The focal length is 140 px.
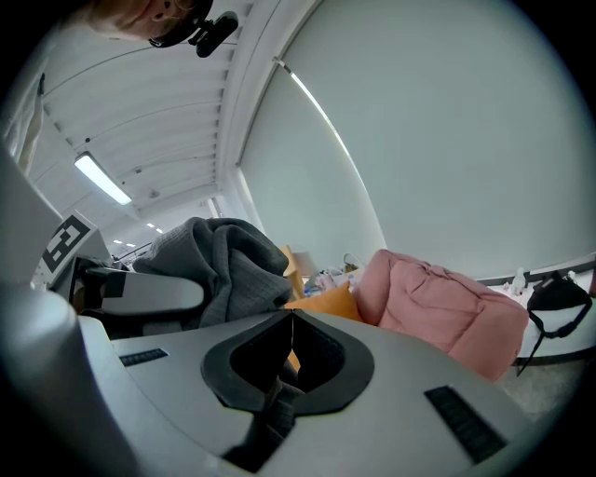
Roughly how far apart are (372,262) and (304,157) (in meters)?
0.968

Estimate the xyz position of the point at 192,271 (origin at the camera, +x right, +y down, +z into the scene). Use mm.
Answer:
(-79, 25, 91)

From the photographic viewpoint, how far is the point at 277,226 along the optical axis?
181.1cm

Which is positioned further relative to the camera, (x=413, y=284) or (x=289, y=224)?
(x=289, y=224)

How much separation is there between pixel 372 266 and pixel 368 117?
2.641 feet

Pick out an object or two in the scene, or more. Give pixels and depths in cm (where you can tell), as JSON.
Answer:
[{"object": "cloth", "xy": [224, 256]}, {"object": "pink padded seat", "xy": [438, 303]}, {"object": "orange cushion", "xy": [326, 303], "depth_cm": 57.2}]

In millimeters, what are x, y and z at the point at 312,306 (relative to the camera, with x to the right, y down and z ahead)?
(67, 300, 577)

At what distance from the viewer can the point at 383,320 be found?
48.7 cm

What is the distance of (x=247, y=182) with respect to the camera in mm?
2020

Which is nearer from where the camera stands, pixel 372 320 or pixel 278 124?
pixel 372 320

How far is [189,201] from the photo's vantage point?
2.365 metres

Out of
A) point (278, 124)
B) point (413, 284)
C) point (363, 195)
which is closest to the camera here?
point (413, 284)

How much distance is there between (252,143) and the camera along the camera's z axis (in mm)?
1533

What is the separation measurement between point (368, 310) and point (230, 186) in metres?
2.492

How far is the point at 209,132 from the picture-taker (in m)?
1.471

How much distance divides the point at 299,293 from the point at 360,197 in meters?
1.093

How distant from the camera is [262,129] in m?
1.303

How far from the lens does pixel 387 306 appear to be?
48.5 cm
